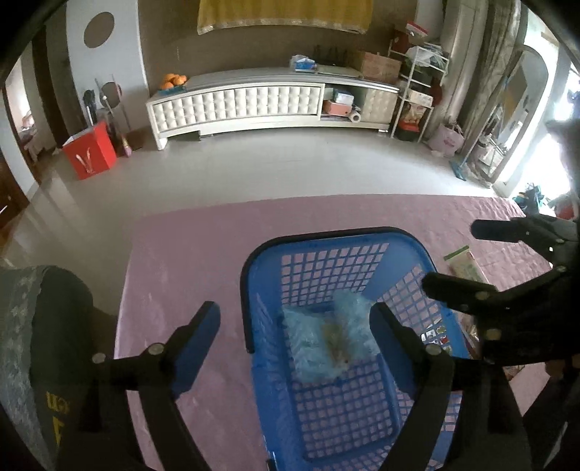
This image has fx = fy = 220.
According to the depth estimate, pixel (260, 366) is 140 millimetres from the camera.
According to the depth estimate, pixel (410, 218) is 389 millimetres from the camera.
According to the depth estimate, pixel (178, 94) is 988 millimetres from the camera.
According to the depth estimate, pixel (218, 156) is 1215 millimetres from the camera.
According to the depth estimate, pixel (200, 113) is 1141 millimetres from the camera.
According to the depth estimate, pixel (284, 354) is 244 millimetres from the camera.
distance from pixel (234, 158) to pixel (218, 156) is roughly 113 millimetres
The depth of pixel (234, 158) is 1208 millimetres.
